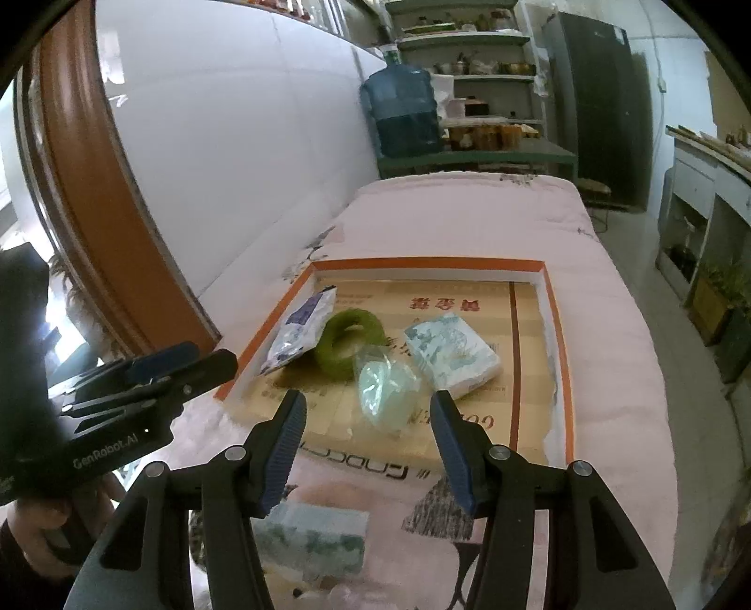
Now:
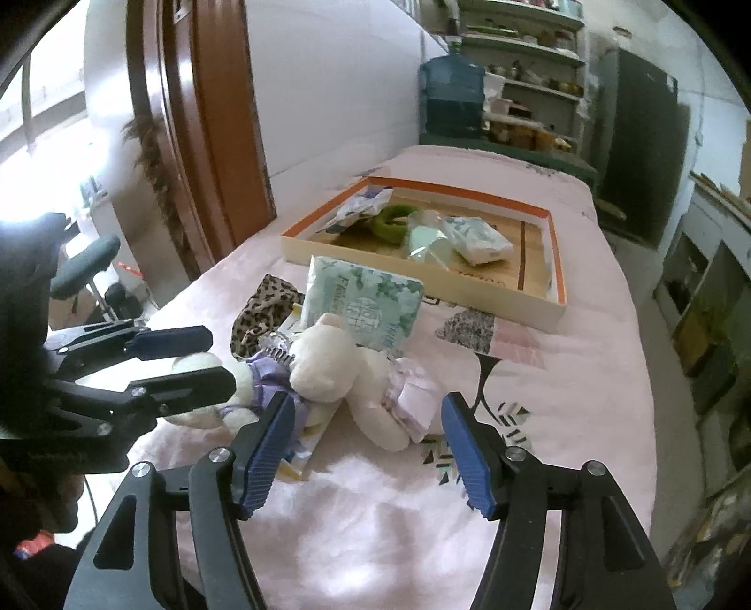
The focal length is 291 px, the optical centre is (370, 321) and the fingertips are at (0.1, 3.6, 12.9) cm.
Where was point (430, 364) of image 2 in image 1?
[398, 570]
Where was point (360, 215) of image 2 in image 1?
[293, 356]
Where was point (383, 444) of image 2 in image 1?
out of view
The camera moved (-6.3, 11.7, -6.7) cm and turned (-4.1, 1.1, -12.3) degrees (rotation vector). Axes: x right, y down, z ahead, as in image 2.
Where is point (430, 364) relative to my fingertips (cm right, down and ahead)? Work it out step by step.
Match in image 1: (398, 570)
Lens distortion: too large to triangulate
Depth ≈ 21.5 cm
Right of the camera = (x − centre x) × depth / focal length = (430 − 370) × 21.5 / 291 = 4.4 cm
Down from the camera = (y − centre y) × depth / focal length = (364 − 321) × 21.5 / 291 = 3.2 cm
From the fingertips = (right, down, depth) − fingertips = (4.4, 3.2, 21.5) − (0.1, 3.6, 12.9) = (4.3, -0.4, 8.6) cm
Between the fingers? no
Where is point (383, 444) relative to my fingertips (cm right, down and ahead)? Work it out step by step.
Match in image 1: out of view, so can't triangulate
Depth ≈ 15.1 cm
Right of the camera ≈ 0.7 cm
Down from the camera ≈ 6.8 cm
From the fingertips = (right, down, depth) − fingertips = (0.7, 6.8, 15.1) − (0.1, 3.6, 12.9) = (0.6, 3.2, 2.2) cm
Between the fingers? no
